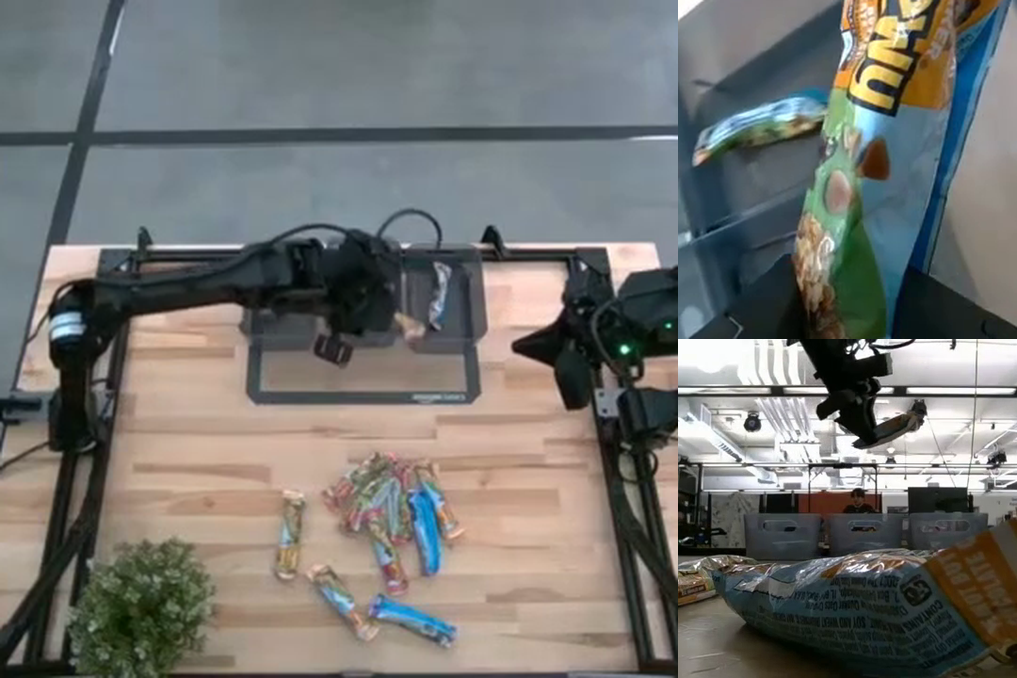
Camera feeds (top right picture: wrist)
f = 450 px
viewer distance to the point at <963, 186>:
29.8 centimetres
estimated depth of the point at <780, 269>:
9.4 centimetres
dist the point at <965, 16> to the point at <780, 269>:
6.0 centimetres
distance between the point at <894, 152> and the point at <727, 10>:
28.7 centimetres
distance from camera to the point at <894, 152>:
7.8 centimetres
